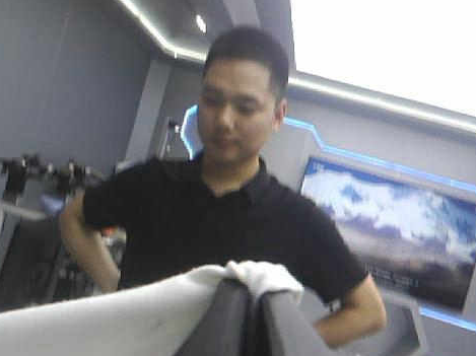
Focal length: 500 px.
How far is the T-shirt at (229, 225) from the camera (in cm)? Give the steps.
Physical size ~ 59.0 cm
Edge pixels: (84, 216), (339, 233)
Apparent size = sqrt((339 - 84)**2 + (233 - 216)**2) = 256 px
Depth = focal length * physical size / apparent size = 500 * 59.0 / 256 = 115.2 cm
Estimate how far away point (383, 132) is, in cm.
510.2
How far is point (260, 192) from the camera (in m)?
1.080
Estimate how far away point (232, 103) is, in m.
0.934
